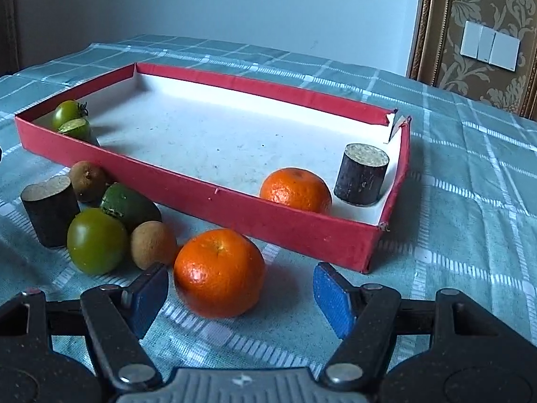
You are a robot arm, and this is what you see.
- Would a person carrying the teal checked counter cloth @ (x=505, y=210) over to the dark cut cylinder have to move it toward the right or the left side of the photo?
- Left.
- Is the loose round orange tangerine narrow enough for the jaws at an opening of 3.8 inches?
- Yes.
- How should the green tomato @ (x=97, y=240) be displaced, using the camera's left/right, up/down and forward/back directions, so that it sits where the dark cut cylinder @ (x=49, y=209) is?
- 1.5 inches left, 0.6 inches up, 0.7 inches forward.
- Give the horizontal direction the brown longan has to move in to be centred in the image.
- Right.
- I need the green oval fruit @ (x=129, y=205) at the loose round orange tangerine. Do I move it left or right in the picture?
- Right.
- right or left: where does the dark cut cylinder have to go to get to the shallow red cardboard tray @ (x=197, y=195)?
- Right.
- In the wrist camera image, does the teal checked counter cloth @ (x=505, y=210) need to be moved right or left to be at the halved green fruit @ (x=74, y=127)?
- Left.
